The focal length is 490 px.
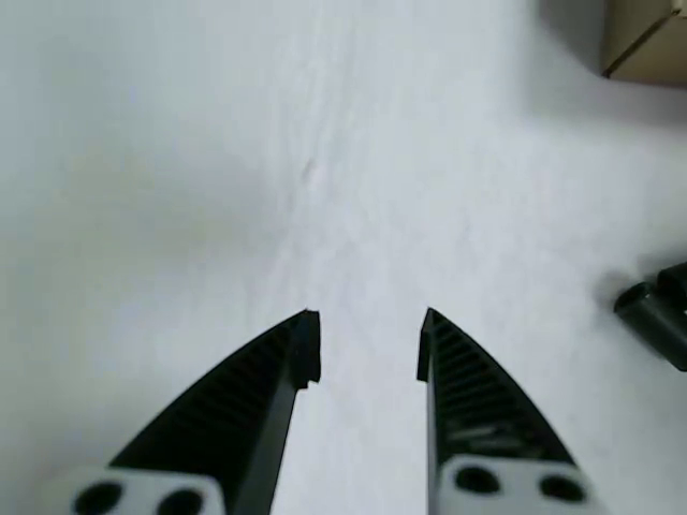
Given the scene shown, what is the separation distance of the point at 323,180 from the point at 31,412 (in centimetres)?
15.9

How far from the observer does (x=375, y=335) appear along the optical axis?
0.656ft

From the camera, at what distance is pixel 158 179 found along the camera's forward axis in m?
0.20

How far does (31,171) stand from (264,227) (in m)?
0.10

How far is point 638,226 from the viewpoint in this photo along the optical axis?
195 millimetres

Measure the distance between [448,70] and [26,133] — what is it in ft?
0.59

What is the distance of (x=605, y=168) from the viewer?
0.20 metres

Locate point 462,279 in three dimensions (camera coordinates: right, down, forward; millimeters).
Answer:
(52, 11, 199)

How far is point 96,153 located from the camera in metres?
0.21

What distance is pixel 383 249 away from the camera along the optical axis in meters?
0.20

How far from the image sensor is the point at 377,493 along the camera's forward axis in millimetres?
200

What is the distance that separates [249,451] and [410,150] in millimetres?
146

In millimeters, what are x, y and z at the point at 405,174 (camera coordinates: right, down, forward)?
(29, -32, 200)

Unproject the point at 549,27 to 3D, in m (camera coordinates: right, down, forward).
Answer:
(0.087, -0.091, 0.198)

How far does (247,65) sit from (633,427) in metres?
0.21

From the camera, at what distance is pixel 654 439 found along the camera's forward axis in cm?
19.3

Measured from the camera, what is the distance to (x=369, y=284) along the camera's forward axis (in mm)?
200

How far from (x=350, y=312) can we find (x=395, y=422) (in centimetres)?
4.8
